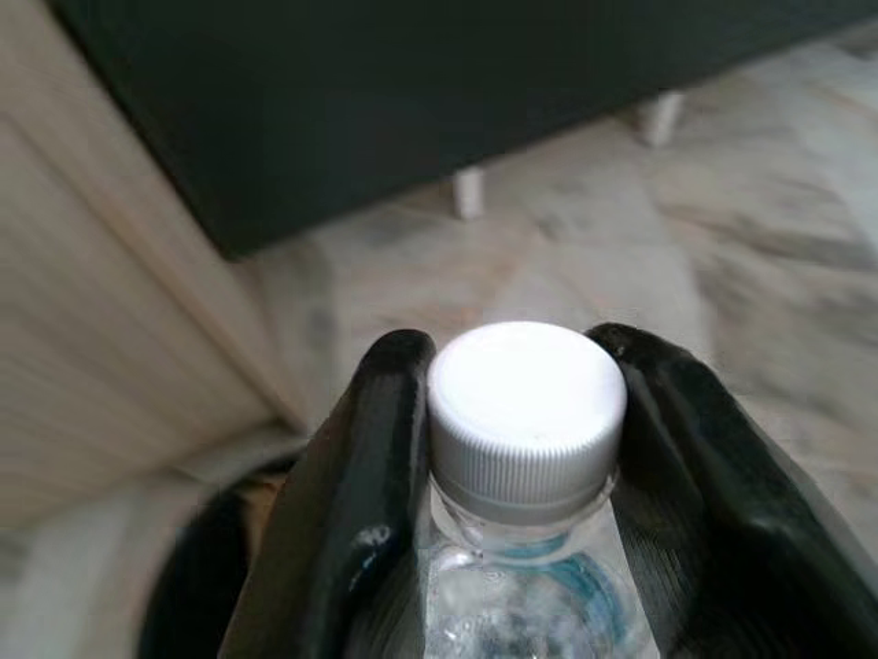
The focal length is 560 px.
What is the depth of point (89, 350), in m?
0.478
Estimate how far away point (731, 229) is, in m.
0.929
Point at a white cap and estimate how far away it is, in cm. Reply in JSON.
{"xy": [526, 398], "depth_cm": 7.6}
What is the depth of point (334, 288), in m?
0.930
